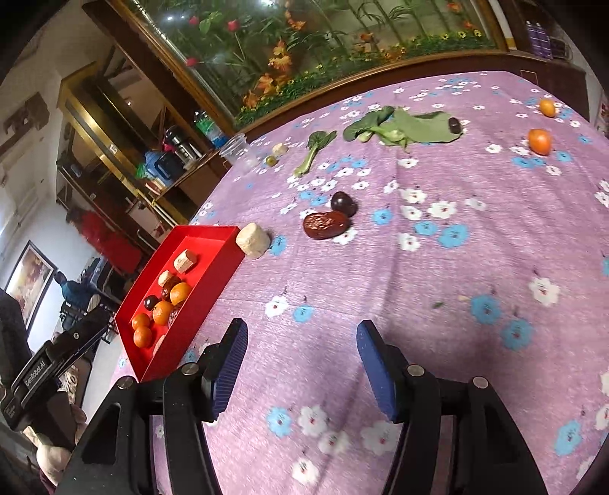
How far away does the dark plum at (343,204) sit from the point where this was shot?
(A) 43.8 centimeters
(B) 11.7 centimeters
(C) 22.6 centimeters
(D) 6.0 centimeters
(C) 22.6 centimeters

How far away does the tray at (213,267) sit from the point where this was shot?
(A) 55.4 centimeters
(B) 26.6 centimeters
(B) 26.6 centimeters

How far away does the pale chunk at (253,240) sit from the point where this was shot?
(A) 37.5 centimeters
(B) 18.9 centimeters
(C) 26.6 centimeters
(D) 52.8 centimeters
(C) 26.6 centimeters

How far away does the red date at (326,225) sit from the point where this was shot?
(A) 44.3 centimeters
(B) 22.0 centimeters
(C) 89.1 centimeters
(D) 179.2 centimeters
(B) 22.0 centimeters

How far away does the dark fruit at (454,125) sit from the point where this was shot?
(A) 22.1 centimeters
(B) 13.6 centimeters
(A) 22.1 centimeters

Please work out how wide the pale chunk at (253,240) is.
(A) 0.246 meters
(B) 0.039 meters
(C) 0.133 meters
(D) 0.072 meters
(B) 0.039 meters

